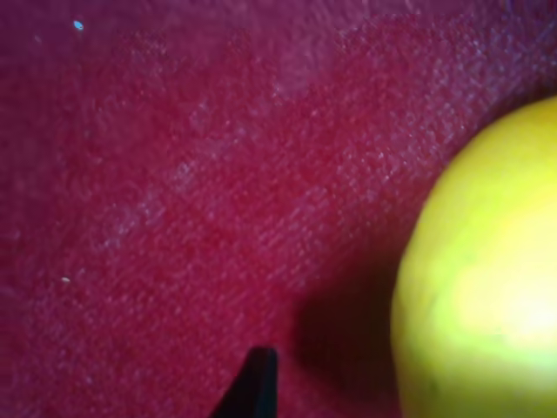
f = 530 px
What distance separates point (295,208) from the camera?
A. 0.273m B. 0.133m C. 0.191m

B

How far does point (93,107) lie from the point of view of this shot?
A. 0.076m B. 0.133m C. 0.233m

B

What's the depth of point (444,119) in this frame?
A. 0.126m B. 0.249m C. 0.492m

A

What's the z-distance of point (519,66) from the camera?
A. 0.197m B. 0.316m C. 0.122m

C

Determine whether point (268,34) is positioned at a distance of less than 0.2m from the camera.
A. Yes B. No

A

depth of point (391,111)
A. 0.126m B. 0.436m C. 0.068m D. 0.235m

A

